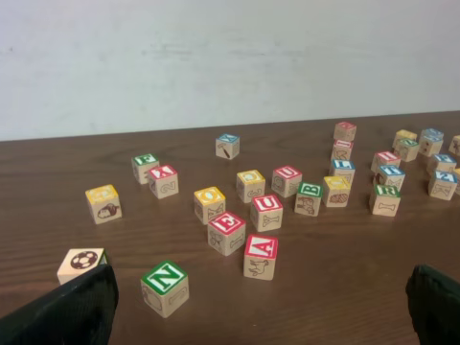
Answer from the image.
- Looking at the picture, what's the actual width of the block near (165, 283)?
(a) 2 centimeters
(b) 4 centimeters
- b
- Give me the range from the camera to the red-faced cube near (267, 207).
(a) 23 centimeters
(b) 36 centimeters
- b
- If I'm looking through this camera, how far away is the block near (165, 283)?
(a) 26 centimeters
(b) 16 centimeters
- a
